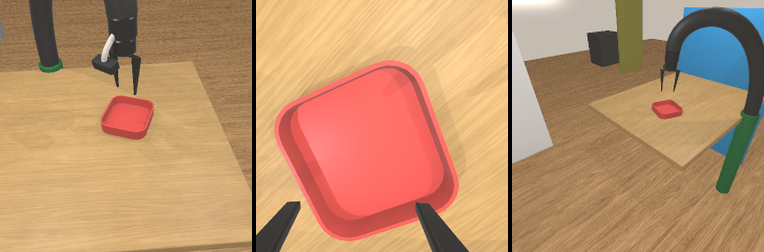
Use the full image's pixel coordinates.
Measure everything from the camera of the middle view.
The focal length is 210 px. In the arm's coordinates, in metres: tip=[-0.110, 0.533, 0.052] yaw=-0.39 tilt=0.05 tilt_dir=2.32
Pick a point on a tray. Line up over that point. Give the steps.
Tray: at (367, 151)
Going straight down, the gripper lands at: (365, 144)
Gap right in the image ≈ 0.003 m
Gap up in the image ≈ -0.007 m
Image right, in the arm's axes = (cos(yaw), sin(yaw)) = (cos(-0.39), sin(-0.39)) = (0.925, -0.380)
Image up, in the arm's axes = (-sin(yaw), cos(yaw)) = (0.380, 0.925)
Move = gap right × image right + gap up × image up = 0.003 × (0.925, -0.380) + (-0.007) × (0.380, 0.925) = (0.000, -0.008) m
Target = tip + move = (-0.110, 0.533) + (0.000, -0.008) = (-0.110, 0.525) m
Distance to move = √(0.000² + (-0.008)²) = 0.008 m
Lined up to begin with (within 0.02 m)? 0.008 < 0.02, so yes
